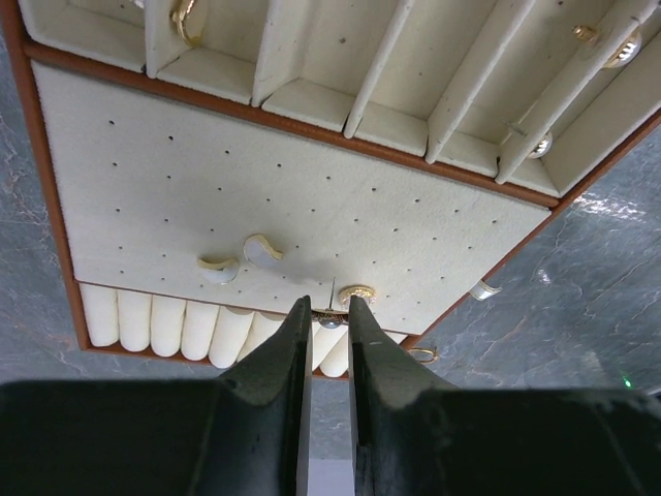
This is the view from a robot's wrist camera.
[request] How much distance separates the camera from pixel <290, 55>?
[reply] Pixel <290, 55> appears at a camera distance of 103 mm.
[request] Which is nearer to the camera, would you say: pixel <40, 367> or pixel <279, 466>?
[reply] In the depth comparison of pixel <40, 367> and pixel <279, 466>, the closer one is pixel <279, 466>.
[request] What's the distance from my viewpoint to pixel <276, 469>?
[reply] Seen from the camera, pixel <276, 469> lies at a depth of 63 mm.
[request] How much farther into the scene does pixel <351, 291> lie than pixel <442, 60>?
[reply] Subtracting the depth of pixel <442, 60> from that of pixel <351, 291> gives 50 mm.
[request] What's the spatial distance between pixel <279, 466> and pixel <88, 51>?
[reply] Pixel <88, 51> lies at a distance from pixel <279, 466> of about 95 mm.
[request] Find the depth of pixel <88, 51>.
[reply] The depth at pixel <88, 51> is 89 mm.
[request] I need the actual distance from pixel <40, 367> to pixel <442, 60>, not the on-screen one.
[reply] The direct distance between pixel <40, 367> and pixel <442, 60> works out to 299 mm.
